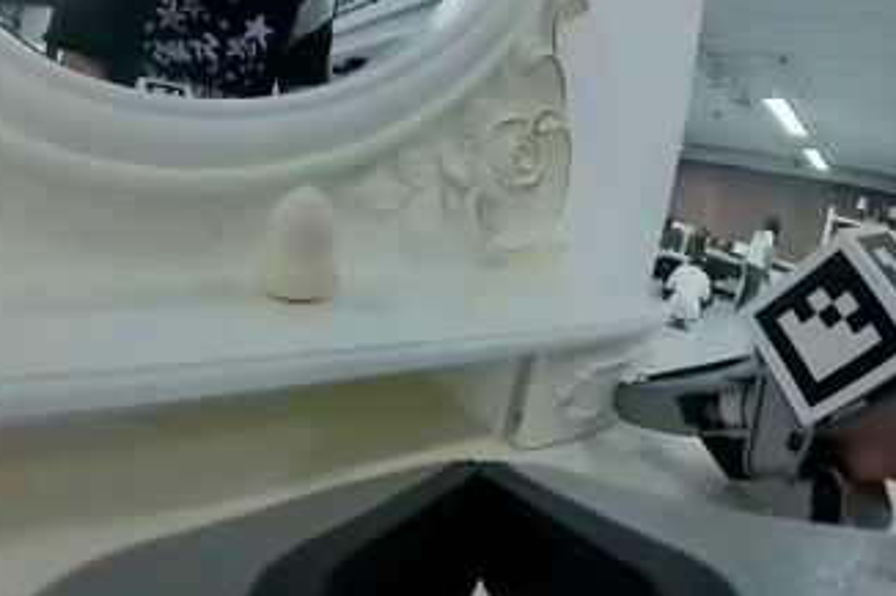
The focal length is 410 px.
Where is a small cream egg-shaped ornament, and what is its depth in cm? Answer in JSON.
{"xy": [300, 248], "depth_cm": 19.8}
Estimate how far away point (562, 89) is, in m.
0.355
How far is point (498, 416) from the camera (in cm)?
26.5
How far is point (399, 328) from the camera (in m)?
0.202
